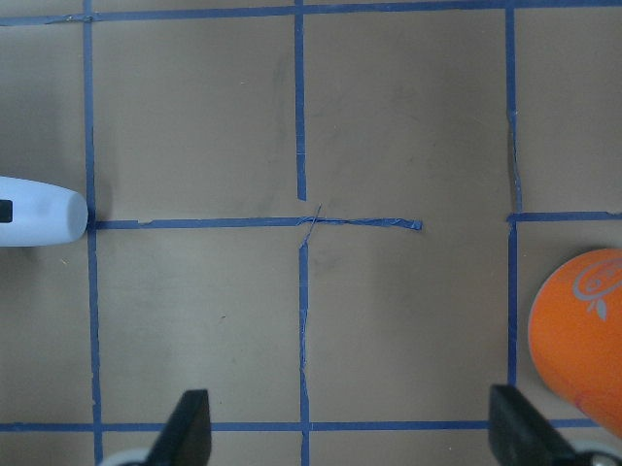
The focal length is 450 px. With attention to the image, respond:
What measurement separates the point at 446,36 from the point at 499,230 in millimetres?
226

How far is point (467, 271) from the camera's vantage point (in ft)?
1.681

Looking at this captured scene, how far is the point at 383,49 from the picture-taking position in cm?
50.7

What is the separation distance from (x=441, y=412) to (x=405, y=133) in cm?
32.2

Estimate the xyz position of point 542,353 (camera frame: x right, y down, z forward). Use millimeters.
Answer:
(241, 125, 471)

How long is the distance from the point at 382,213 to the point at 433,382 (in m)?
0.203

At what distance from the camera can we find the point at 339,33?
50.7 cm

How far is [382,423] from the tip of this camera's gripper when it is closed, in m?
0.400

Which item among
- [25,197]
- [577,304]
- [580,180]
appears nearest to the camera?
[577,304]

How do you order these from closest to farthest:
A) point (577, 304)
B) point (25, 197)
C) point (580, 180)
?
point (577, 304) < point (25, 197) < point (580, 180)

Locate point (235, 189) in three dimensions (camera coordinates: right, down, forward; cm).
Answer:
(-8.7, -5.1, 51.7)

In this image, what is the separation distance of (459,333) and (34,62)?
0.579 metres

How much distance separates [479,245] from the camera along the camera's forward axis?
1.677 feet

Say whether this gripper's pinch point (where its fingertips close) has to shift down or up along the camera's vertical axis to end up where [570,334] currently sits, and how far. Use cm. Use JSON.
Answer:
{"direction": "down", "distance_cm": 3.6}

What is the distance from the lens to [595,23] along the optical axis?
499 mm

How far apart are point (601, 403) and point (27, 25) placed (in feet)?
2.304

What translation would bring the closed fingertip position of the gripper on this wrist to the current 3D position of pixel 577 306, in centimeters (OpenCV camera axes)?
(23.8, 1.0, 26.3)

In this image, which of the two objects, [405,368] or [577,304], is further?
[405,368]

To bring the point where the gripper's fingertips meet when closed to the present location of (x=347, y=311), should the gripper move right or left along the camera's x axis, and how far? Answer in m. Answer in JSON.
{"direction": "right", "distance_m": 0.028}

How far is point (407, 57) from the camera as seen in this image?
1.661ft

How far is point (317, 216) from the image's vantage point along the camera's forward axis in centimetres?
51.5

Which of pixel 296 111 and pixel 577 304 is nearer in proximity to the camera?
pixel 577 304

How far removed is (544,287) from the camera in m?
0.489

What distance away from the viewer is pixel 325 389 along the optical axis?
521 millimetres

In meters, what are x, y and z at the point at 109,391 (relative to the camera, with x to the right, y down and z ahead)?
(-0.238, 0.185, 0.528)

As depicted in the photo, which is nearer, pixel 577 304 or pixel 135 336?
pixel 577 304

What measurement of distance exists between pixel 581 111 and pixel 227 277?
1.445ft
